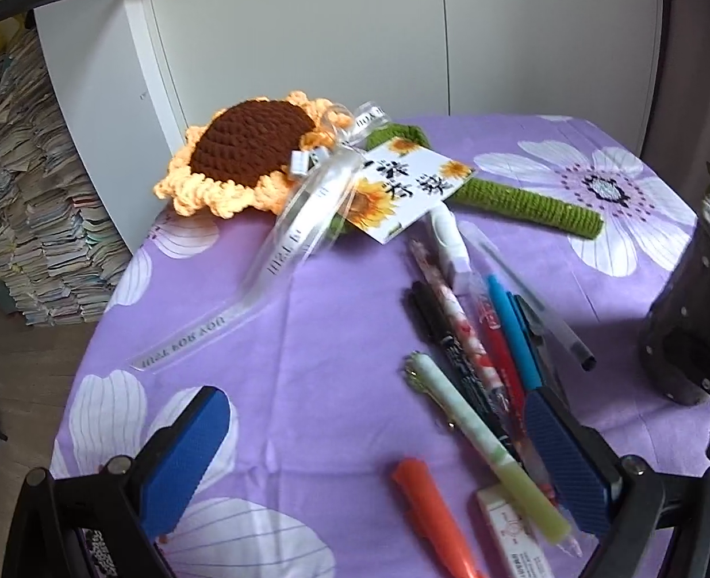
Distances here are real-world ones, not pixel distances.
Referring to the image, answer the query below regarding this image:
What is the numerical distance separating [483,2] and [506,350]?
629mm

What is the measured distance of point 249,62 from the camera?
1.729 feet

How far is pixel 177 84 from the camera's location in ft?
1.760

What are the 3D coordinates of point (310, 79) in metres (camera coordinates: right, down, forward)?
(-0.087, -0.382, 0.563)

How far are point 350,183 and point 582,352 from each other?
18.2 centimetres

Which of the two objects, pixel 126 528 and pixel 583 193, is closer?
pixel 126 528

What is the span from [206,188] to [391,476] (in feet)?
0.866

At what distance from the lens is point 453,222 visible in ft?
0.757

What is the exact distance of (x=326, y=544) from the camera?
126mm

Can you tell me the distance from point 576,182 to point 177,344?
0.373 metres

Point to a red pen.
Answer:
(501, 350)

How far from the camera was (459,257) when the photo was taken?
20.6 cm

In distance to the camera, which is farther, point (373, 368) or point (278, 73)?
point (278, 73)

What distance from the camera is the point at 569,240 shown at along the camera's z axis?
23.4 centimetres

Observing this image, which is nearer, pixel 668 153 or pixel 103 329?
pixel 103 329

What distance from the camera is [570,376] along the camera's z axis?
0.161 meters

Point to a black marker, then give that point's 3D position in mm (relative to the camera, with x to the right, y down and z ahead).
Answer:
(446, 333), at (50, 24, 188)

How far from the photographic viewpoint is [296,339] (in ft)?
0.686

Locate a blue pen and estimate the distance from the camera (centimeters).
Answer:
(512, 322), 18.1 centimeters

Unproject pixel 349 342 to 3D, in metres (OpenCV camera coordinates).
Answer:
(-0.003, 0.031, 0.202)
